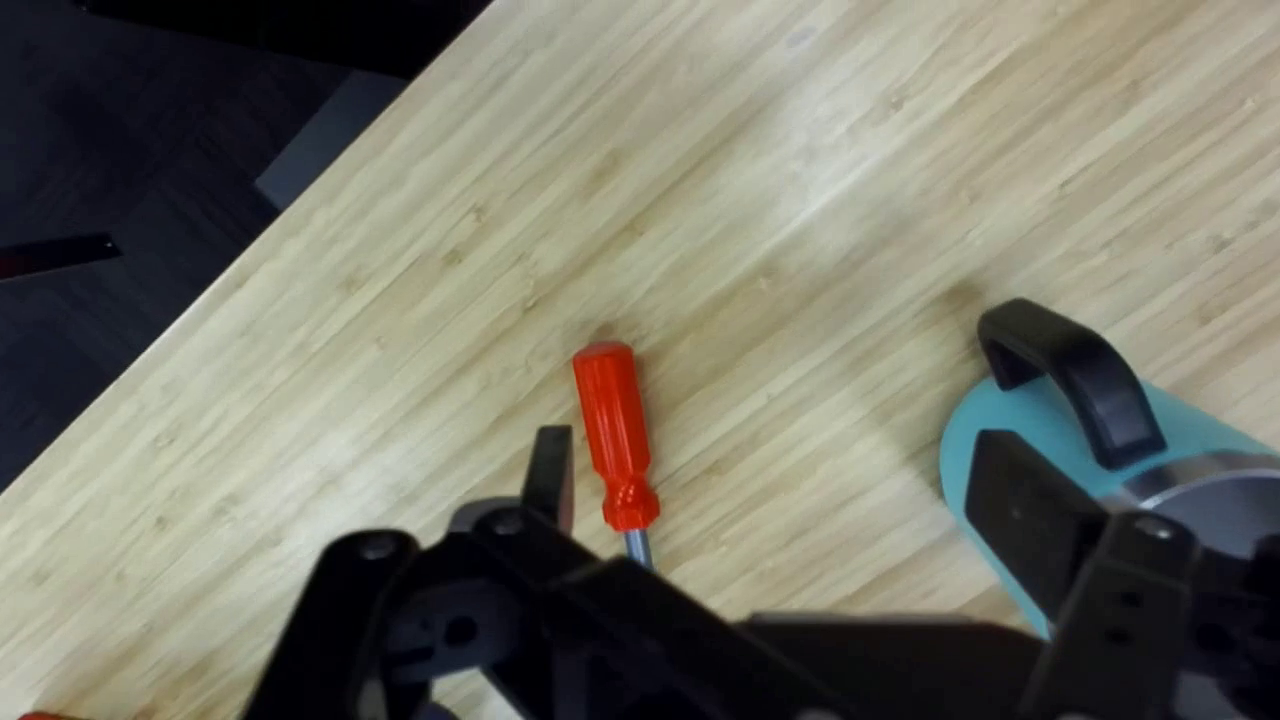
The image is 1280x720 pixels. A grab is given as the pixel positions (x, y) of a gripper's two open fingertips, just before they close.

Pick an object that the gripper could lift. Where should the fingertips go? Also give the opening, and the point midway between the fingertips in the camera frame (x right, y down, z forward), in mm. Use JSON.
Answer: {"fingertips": [[571, 448], [672, 433]], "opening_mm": 47, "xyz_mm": [-8, 36, 337]}

